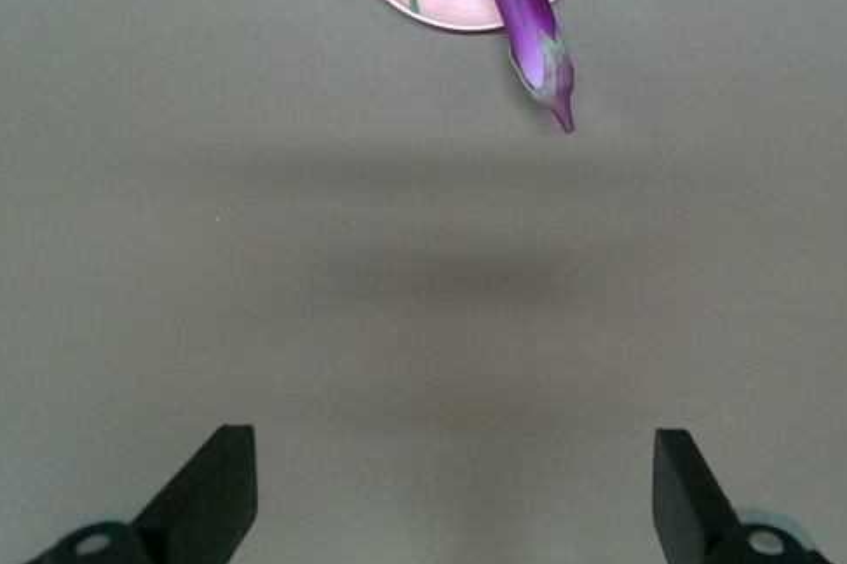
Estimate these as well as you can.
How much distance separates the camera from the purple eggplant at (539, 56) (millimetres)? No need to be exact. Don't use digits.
four hundred seventy millimetres
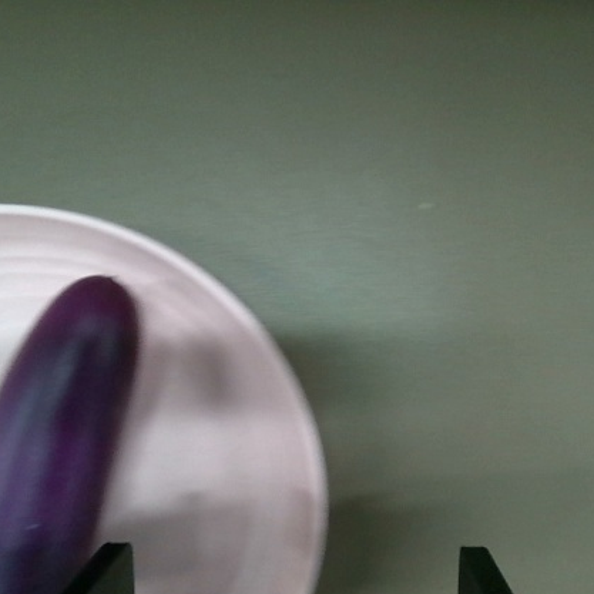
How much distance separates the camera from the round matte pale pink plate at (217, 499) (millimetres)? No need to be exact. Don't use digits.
one hundred ninety-seven millimetres
